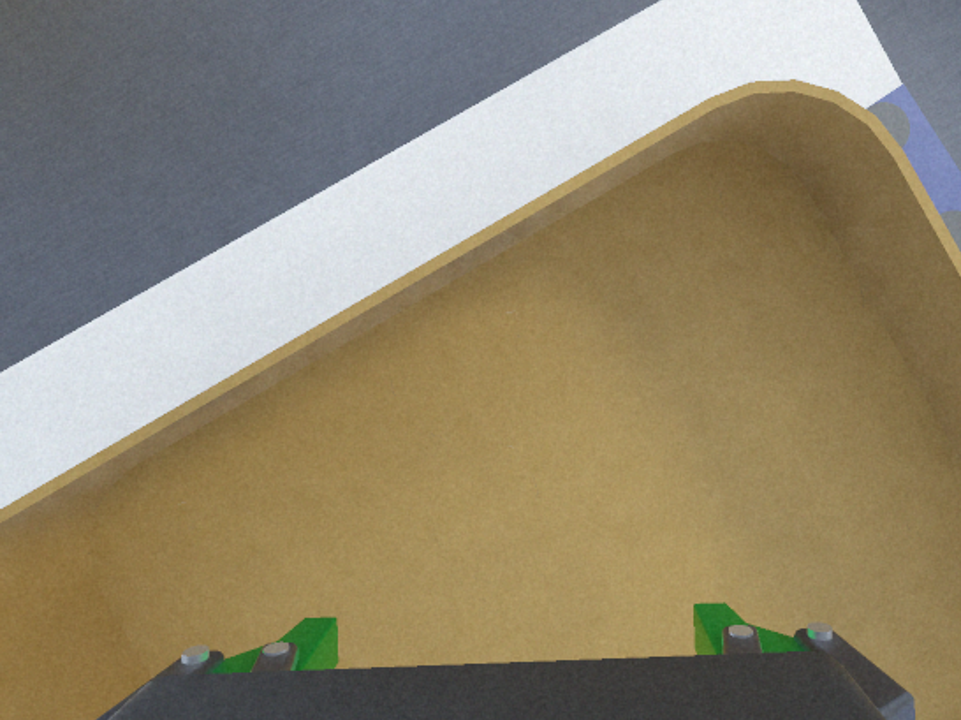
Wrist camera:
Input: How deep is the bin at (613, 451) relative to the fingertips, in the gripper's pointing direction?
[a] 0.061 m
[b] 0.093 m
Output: b
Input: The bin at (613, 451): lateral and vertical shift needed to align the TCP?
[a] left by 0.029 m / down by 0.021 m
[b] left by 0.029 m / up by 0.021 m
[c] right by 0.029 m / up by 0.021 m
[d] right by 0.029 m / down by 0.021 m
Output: c
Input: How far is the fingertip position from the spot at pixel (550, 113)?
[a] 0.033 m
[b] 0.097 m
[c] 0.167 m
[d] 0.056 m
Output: c
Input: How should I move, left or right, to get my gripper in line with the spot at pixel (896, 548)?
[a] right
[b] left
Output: a
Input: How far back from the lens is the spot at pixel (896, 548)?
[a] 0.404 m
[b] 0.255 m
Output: b
